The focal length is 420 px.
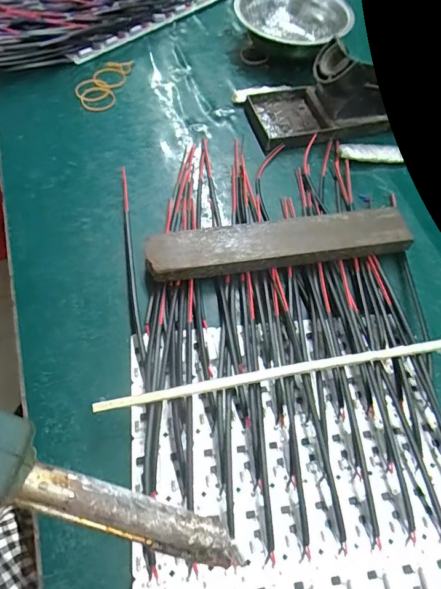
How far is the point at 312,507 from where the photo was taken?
0.240m

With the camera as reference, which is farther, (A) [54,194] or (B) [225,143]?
(B) [225,143]

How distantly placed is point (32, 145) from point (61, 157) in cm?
3.0

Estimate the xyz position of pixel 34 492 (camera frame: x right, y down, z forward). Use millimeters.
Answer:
(-62, 65, 141)

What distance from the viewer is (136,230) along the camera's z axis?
0.337 metres

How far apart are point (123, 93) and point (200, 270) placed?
9.35 inches

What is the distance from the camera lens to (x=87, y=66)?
0.451 meters

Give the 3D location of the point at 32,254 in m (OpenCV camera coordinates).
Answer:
(-0.144, -0.031, 0.323)

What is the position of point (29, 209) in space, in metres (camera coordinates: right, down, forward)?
(-0.156, -0.069, 0.343)

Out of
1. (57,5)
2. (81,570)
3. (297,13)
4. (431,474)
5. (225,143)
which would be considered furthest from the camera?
(297,13)

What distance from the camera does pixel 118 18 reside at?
465 mm

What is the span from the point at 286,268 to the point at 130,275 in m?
0.117

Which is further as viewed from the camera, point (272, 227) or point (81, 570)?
point (272, 227)

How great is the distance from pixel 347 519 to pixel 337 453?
3.5cm

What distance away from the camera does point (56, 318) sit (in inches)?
11.66

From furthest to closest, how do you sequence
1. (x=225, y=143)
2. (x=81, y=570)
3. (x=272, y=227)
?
1. (x=225, y=143)
2. (x=272, y=227)
3. (x=81, y=570)

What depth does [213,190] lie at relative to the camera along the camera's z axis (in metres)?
0.365

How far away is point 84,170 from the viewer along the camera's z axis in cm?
36.8

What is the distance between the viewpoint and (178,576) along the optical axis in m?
0.219

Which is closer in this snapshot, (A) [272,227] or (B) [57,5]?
(A) [272,227]

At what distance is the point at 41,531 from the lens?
9.09 inches

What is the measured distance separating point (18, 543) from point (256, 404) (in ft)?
0.618

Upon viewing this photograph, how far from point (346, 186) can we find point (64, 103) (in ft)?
0.922
